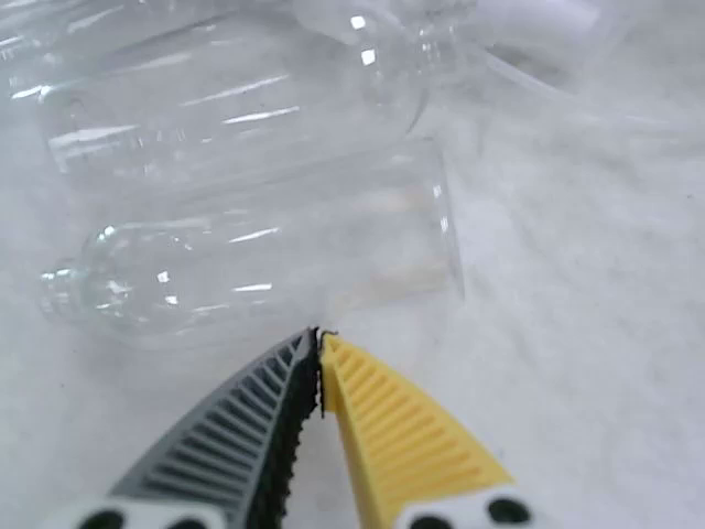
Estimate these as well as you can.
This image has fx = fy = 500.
From the camera, how far is the point at x=511, y=106? Reply in plain English.
From the look of it, the point at x=511, y=106 is 14.3 cm from the camera.

What's the depth to the point at x=286, y=363? Reply in plain English.
The depth at the point at x=286, y=363 is 11.6 cm.

dist the point at x=510, y=153 to the point at x=84, y=425? Reply in plain English.
Measured in 3D, the distance from the point at x=510, y=153 to the point at x=84, y=425 is 15.6 cm.

Measure how far the point at x=68, y=354 and the point at x=511, y=106 are from each other. Reply in plain English.
The segment joining the point at x=68, y=354 and the point at x=511, y=106 has a length of 16.0 cm.

